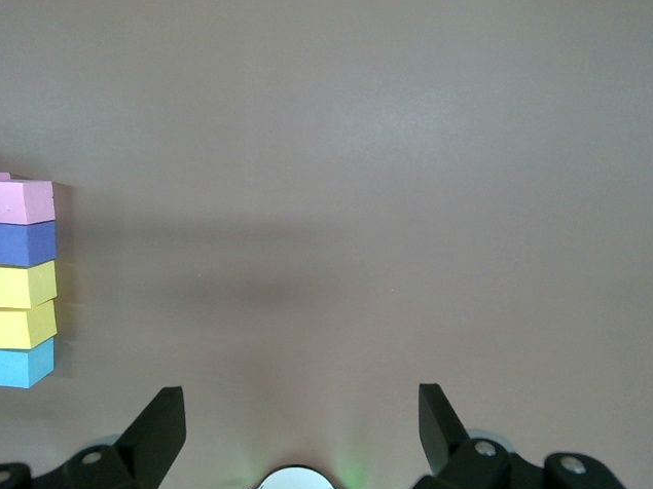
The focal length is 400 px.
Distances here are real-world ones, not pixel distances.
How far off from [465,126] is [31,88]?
0.647 metres

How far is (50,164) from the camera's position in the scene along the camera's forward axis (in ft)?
2.003

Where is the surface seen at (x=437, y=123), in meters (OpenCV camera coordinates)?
(0.165, -0.180, 0.590)

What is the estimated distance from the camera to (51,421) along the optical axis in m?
0.702

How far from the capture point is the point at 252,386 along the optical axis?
0.681 m

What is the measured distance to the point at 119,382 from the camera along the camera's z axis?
2.243 ft

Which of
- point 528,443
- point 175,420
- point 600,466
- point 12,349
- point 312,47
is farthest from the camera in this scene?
point 528,443

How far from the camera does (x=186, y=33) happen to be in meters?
0.571

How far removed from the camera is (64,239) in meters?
0.634

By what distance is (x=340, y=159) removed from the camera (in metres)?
0.603

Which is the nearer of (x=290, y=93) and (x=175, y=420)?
(x=175, y=420)

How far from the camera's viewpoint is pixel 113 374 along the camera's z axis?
68.1cm

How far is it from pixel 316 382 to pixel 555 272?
1.419ft

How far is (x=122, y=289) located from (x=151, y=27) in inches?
15.85

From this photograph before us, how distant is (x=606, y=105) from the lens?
1.903ft

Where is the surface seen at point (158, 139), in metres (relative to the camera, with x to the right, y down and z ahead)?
(-0.253, -0.159, 0.600)

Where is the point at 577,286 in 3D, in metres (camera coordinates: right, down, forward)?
(0.405, 0.067, 0.635)

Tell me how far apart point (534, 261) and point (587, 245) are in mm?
87

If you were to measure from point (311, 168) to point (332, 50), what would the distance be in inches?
6.74

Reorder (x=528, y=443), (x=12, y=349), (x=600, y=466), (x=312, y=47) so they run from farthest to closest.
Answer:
(x=528, y=443) > (x=12, y=349) > (x=312, y=47) > (x=600, y=466)

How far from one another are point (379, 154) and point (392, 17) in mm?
191

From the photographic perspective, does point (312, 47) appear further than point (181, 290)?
No

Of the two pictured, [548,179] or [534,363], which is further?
[534,363]
